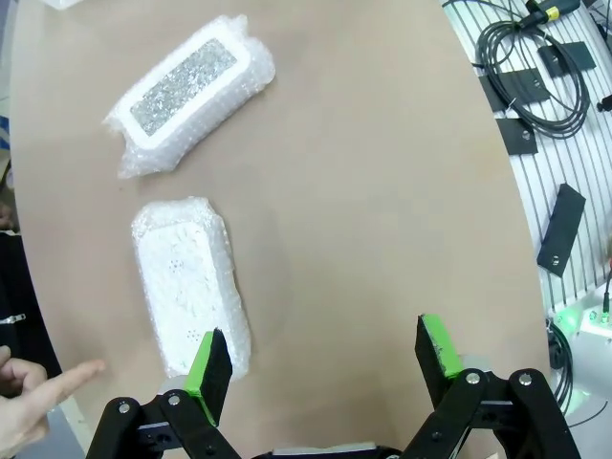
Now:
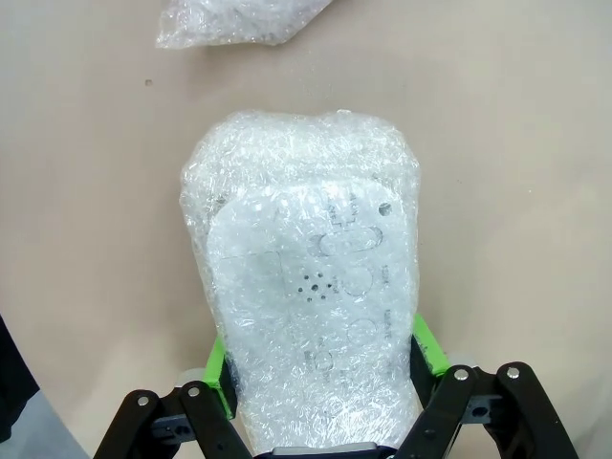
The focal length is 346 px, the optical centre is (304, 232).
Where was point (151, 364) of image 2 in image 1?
[120, 331]
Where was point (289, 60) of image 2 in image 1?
[178, 177]
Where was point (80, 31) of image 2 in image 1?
[90, 160]
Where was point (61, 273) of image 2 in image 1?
[79, 280]
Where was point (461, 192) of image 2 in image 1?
[264, 232]
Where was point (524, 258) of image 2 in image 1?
[316, 267]
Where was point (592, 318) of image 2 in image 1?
[404, 313]
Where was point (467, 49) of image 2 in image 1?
[263, 156]
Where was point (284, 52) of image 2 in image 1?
[176, 173]
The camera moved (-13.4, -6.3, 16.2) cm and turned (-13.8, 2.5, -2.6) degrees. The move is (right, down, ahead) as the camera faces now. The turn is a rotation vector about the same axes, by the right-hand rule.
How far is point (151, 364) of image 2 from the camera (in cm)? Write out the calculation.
In image 1: (120, 331)
Lens distortion: too large to triangulate
Estimated depth ≈ 18.7 cm
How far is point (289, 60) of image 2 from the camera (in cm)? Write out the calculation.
In image 1: (178, 177)
Lens distortion: too large to triangulate
Estimated depth ≈ 14.8 cm
